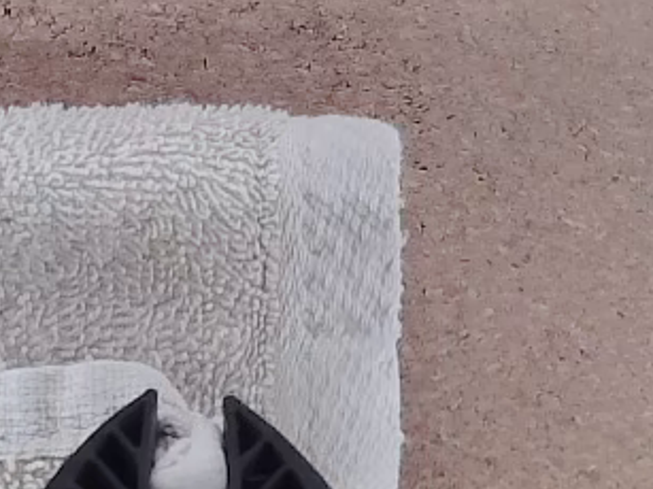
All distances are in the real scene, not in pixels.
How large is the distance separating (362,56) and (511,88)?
0.089ft

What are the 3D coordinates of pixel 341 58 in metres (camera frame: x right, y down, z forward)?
(0.003, -0.032, 0.201)

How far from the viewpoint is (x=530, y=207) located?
199 mm

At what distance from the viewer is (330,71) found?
20.0 centimetres

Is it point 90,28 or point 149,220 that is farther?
point 90,28

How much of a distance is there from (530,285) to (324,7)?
2.36 inches

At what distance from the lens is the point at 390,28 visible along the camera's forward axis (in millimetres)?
204

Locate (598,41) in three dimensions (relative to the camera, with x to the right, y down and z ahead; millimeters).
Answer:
(51, -38, 209)

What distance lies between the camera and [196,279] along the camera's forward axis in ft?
0.574

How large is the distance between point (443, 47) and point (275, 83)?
0.102 ft

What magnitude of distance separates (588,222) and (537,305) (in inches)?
0.71

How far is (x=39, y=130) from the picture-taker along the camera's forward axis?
0.593ft

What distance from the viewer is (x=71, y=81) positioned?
19.3cm

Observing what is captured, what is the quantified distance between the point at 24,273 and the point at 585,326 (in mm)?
93

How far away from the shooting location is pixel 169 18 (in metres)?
0.199

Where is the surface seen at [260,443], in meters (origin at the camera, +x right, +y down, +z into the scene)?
(-0.008, 0.023, 0.137)

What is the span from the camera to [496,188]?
0.651ft

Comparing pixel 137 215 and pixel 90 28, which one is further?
pixel 90 28

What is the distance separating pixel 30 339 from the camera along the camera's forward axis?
174 millimetres
